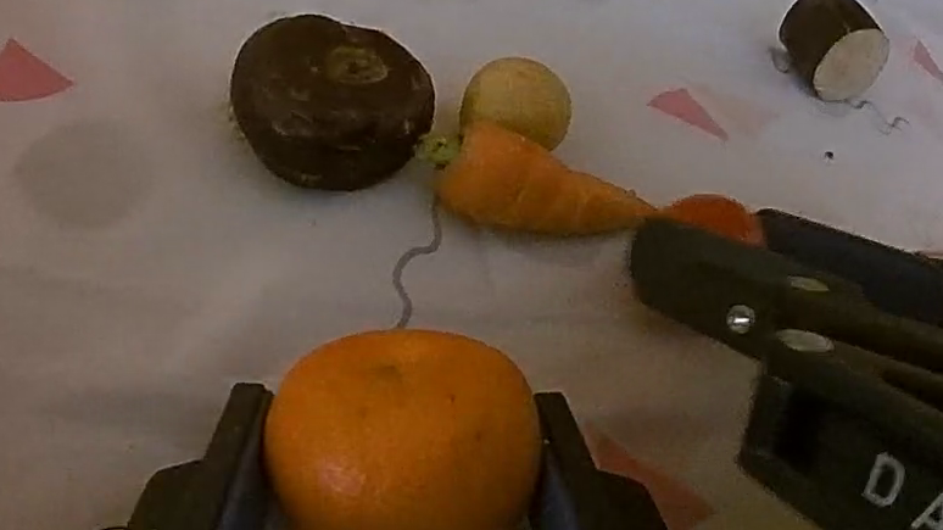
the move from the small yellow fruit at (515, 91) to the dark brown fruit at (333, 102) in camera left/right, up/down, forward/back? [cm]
left 4.0 cm, down 0.5 cm, back 1.7 cm
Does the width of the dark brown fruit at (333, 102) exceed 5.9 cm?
no
